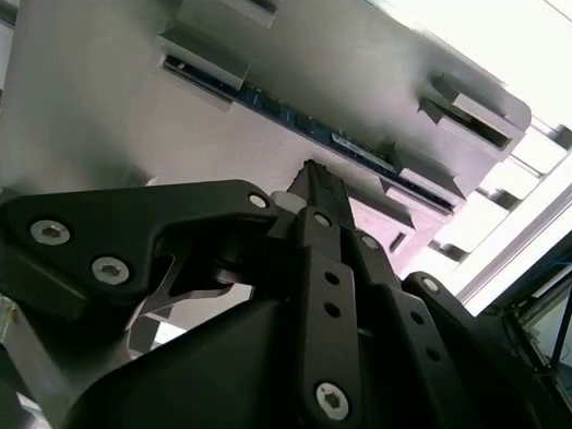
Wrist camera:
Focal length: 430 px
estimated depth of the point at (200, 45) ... 175mm.
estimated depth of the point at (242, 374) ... 72mm.
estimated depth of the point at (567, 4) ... 175mm.
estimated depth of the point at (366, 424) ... 71mm.
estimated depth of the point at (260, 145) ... 204mm.
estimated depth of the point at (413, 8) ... 176mm.
